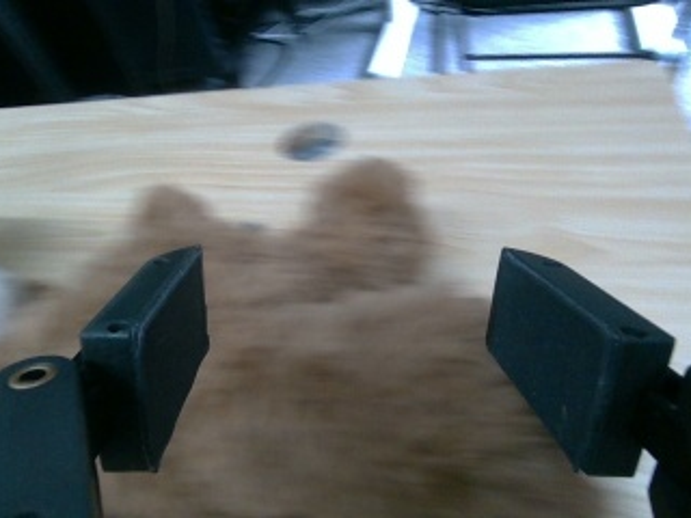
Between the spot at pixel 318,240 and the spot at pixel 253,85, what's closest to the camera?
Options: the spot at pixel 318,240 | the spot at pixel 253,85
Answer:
the spot at pixel 318,240
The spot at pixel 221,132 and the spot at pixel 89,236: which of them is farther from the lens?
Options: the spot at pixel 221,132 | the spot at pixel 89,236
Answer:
the spot at pixel 221,132
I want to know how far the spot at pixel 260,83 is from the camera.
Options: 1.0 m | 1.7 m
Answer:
1.7 m
